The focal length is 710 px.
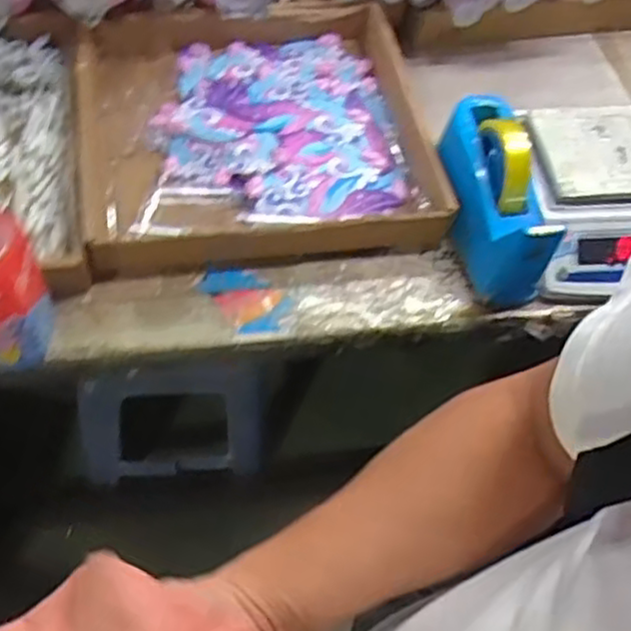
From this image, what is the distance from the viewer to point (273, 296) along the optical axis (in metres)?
0.737

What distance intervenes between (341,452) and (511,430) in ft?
3.333

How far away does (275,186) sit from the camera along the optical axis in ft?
2.530

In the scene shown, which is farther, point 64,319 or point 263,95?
point 263,95

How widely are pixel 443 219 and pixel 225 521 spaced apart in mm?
811

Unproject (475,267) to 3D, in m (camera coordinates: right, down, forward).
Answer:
(0.156, -0.048, 0.734)

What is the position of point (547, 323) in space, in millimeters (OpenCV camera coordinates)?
(236, 9, 776)

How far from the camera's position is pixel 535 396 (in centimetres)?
41.3

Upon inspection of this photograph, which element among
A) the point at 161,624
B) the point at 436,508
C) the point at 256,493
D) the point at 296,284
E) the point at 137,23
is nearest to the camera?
the point at 161,624

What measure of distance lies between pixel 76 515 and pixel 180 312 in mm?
698

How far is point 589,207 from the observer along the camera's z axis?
773mm

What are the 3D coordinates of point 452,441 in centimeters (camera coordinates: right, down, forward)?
(7.4, 7.0, 40.6)

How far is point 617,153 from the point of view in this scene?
31.62 inches

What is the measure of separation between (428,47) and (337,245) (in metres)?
0.374

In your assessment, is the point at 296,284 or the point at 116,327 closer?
the point at 116,327

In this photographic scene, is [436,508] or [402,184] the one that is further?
[402,184]

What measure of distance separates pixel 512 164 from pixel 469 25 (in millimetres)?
291

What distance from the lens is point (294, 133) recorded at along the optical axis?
82.2 centimetres

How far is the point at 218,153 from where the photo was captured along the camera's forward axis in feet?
2.656

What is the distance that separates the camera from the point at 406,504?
399mm

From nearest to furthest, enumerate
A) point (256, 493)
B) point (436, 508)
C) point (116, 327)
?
point (436, 508) → point (116, 327) → point (256, 493)

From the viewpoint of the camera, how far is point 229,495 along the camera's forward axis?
1.348 metres

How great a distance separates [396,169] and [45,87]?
42.6cm
